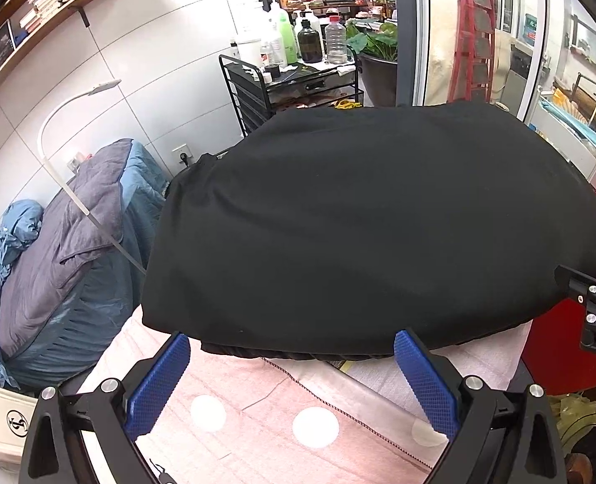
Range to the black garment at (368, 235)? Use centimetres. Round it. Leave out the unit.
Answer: 18
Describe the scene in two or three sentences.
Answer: A robot's two gripper jaws with blue pads point toward a piece of black fabric stretched out above a pink cloth with pale dots. To the left is something draped in blue and grey covers, with a thin white lamp arm beside it. Behind the fabric are a tiled wall, a black rack holding bottles, and a potted plant.
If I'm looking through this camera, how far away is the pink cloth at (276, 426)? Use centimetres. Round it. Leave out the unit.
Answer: 31
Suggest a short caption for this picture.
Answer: Black fabric held out before gripper jaws
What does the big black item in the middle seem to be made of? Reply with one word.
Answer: Fabric
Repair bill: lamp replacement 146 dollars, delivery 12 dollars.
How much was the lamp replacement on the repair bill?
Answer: The lamp replacement was 146 dollars.
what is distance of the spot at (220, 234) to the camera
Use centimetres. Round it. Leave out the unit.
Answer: 21
